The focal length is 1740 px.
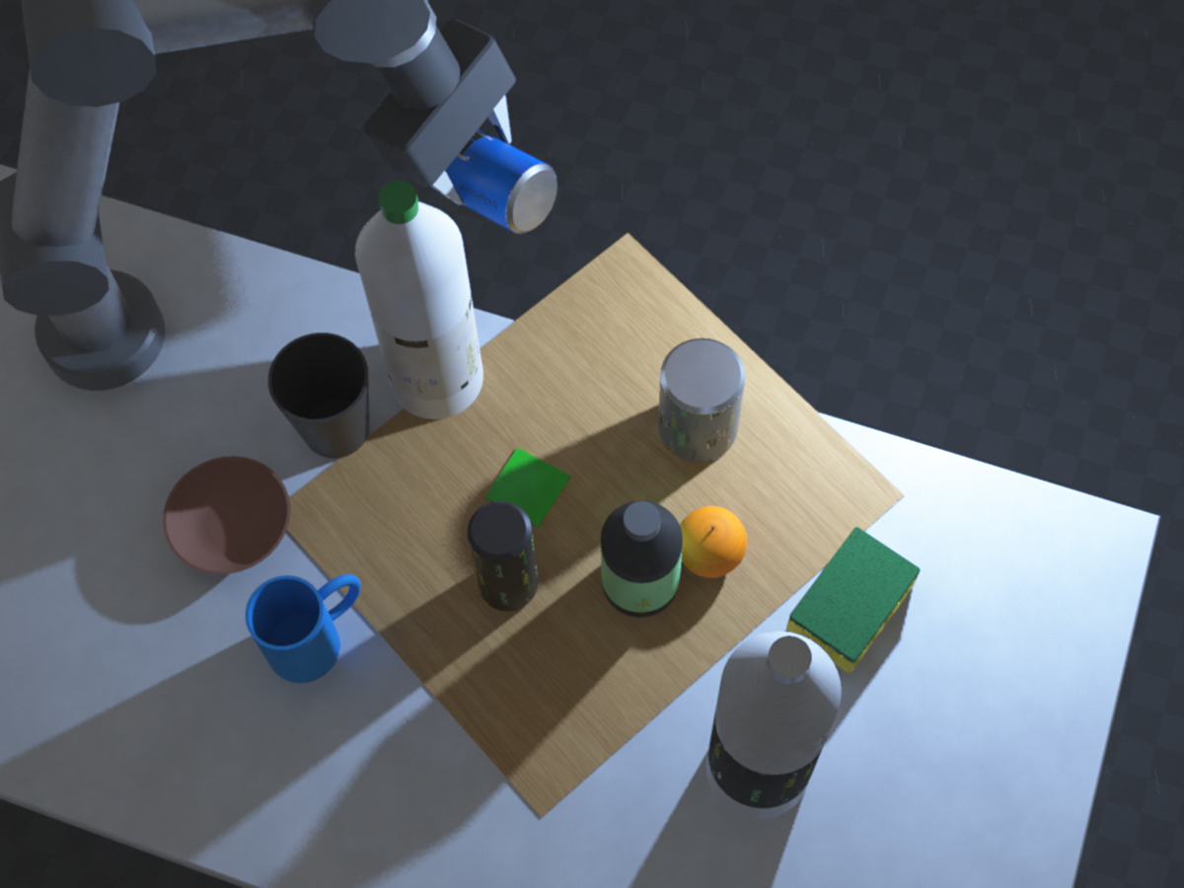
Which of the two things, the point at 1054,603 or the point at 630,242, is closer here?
the point at 1054,603

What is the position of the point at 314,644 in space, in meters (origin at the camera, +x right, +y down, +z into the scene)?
(-0.231, 0.167, 1.447)

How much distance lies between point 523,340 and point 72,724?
53.4 centimetres

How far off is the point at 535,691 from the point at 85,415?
0.502 meters

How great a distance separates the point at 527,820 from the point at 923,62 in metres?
1.476

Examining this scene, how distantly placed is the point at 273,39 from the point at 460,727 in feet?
4.602

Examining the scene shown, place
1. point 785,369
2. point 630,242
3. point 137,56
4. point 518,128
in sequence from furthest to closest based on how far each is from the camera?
point 518,128 > point 785,369 > point 630,242 > point 137,56

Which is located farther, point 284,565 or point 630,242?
point 630,242

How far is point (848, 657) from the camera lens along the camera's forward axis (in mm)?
1475

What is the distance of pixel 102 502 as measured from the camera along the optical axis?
158.7cm

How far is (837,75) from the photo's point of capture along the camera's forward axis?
2518 mm

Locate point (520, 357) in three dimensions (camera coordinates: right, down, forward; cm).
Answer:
(-6.8, -8.2, 164.0)

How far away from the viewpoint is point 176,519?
1558 millimetres

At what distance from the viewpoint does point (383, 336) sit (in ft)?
4.904

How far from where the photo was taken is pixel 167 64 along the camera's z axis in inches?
100.16

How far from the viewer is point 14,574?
155.9cm

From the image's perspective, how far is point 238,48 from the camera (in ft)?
8.379

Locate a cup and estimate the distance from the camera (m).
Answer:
[323, 392], 1.607 m
